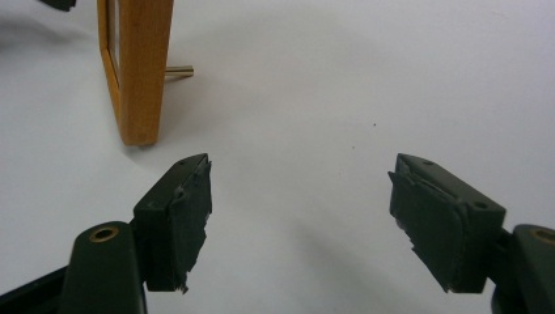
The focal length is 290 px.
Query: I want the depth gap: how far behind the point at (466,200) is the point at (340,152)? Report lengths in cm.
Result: 11.0
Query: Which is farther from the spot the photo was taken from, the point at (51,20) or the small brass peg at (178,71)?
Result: point at (51,20)
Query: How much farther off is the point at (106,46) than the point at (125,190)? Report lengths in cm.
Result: 5.4
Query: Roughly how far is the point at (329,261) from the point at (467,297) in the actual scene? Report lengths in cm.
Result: 5.8
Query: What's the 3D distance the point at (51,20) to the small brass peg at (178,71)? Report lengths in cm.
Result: 19.1
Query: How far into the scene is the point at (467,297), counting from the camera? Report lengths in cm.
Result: 11.7
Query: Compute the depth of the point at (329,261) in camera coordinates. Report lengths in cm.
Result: 13.9
